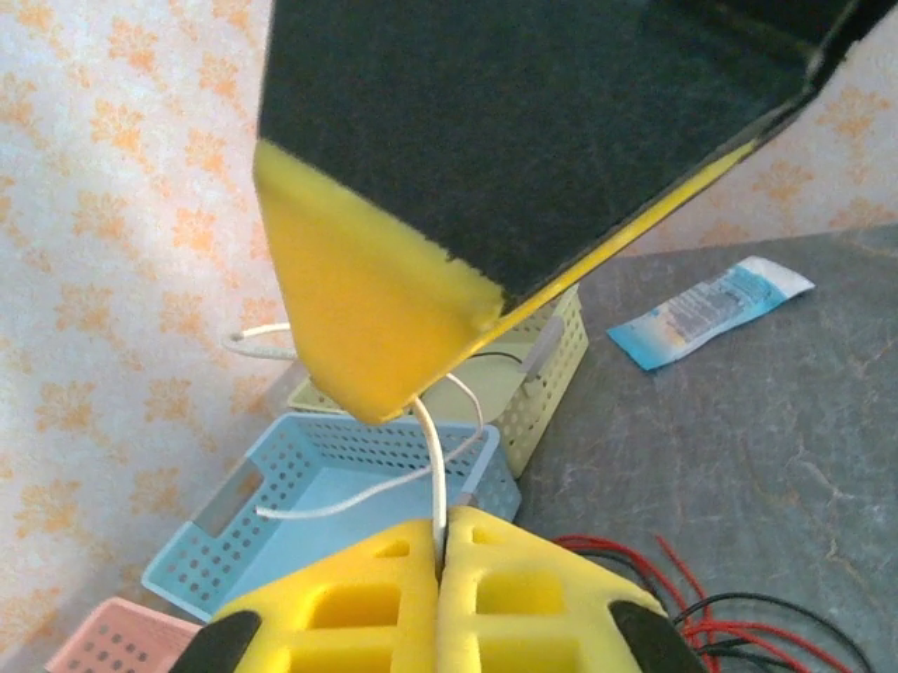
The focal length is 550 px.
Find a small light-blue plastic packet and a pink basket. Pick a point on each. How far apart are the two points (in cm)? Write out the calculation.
Small light-blue plastic packet: at (719, 304), depth ≈ 54.2 cm
Pink basket: at (126, 637), depth ≈ 48.3 cm
Offset across the image ≈ 62.7 cm
Depth offset = 54.2 - 48.3 = 5.9 cm
Straight-line distance = √(offset across the image² + depth offset²) = √(62.7² + 5.9²) = 63.0 cm
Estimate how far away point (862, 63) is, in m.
0.525
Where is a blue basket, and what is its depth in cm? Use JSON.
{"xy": [310, 461], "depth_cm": 62.2}
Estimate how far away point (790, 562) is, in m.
0.340
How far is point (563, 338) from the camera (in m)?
0.548
